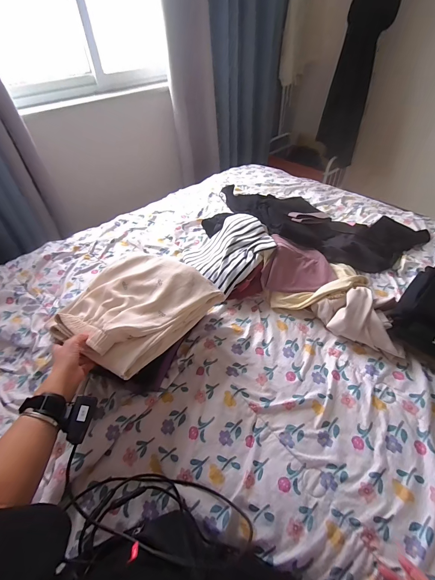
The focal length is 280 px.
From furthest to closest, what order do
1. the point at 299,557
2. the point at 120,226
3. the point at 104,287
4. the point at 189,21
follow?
the point at 189,21 > the point at 120,226 > the point at 104,287 > the point at 299,557

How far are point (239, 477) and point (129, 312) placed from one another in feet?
1.33

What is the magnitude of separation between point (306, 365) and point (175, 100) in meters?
1.55

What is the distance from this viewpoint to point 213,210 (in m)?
1.19

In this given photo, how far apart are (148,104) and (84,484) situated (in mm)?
1886

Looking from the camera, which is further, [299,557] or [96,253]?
[96,253]

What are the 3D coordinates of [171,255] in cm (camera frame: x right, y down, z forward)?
(-16.9, -12.4, 100.6)

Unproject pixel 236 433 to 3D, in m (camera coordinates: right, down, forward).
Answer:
(0.043, 0.314, 0.604)

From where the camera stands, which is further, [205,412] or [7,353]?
[7,353]

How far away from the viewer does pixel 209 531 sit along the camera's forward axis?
0.50 meters

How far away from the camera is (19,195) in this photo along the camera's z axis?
135.2cm

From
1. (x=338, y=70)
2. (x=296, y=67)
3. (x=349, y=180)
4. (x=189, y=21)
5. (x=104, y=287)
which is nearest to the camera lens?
(x=104, y=287)

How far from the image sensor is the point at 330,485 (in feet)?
1.72

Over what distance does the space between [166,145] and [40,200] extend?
2.928 feet

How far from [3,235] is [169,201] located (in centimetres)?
93.4

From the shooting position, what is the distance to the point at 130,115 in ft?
5.37

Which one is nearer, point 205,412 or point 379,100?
point 205,412

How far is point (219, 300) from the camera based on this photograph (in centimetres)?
72.8

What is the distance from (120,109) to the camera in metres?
1.58

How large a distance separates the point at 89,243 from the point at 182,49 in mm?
1117

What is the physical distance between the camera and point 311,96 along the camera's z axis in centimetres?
200.2

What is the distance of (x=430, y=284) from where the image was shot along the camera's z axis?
62.7 cm

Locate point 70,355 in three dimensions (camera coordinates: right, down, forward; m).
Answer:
(-0.270, 0.121, 0.509)
